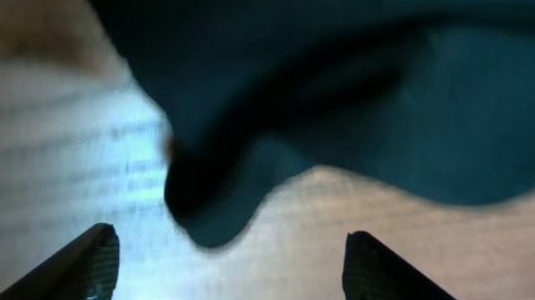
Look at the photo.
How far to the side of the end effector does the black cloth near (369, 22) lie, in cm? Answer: Right 4.4 centimeters
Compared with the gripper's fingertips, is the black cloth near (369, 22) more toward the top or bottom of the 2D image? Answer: Top
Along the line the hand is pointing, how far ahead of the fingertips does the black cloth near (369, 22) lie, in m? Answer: Around 0.059 meters
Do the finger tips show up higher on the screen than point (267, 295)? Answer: Yes
